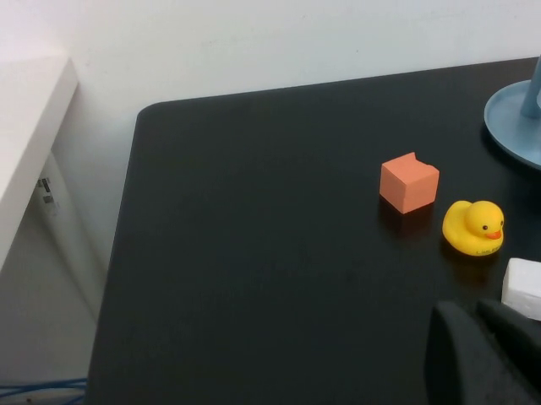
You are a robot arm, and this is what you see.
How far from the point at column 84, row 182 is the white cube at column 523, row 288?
Approximately 61.8 centimetres.
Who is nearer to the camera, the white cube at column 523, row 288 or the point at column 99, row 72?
The white cube at column 523, row 288 is in front.
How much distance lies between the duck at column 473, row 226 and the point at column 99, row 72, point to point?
Best guess: 49.2 centimetres.
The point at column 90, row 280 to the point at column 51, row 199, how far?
Estimated: 16.6 centimetres.
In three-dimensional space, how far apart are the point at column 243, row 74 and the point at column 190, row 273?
Around 33.8 centimetres.
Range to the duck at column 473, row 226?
About 42.3 centimetres.
